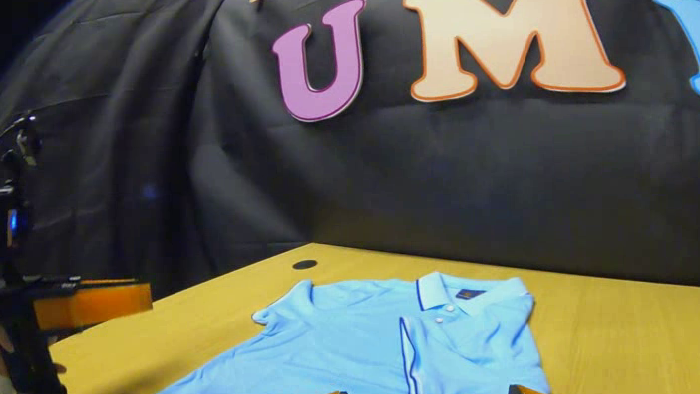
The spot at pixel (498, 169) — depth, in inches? 19.3
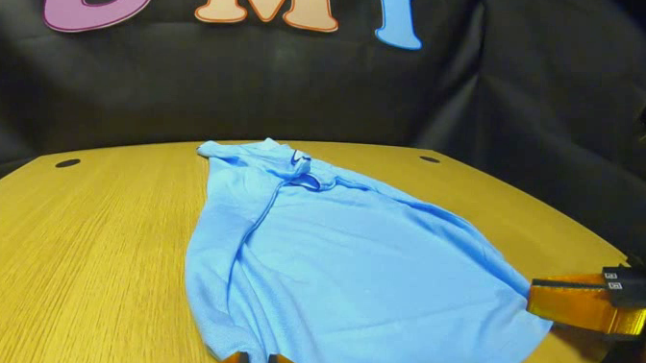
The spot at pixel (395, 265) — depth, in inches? 10.2
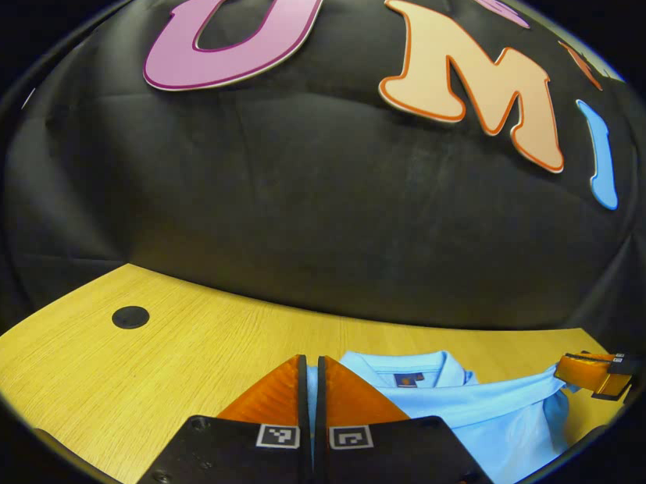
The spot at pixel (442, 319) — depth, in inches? 14.1
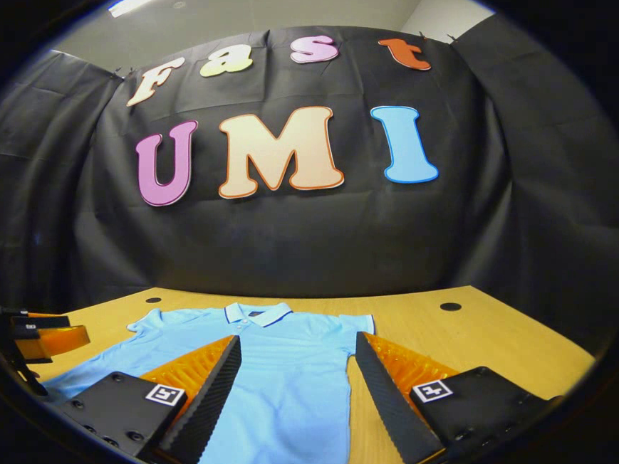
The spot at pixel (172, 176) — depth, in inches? 24.7
